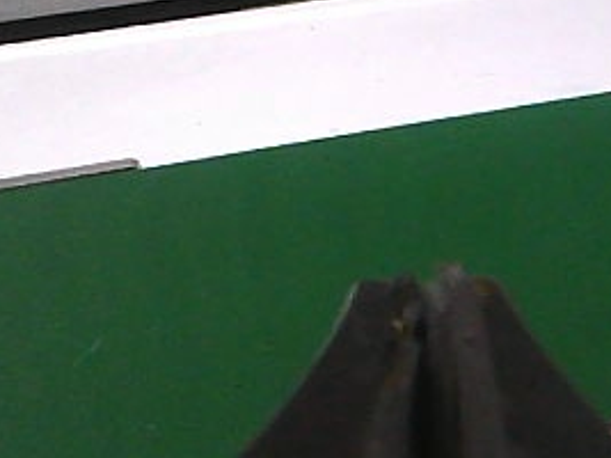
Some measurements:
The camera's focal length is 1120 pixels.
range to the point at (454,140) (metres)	0.43
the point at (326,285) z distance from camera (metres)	0.39
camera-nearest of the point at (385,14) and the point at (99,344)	point at (99,344)
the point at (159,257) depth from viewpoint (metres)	0.41
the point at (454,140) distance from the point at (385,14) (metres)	0.20
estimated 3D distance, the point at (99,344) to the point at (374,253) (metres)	0.10
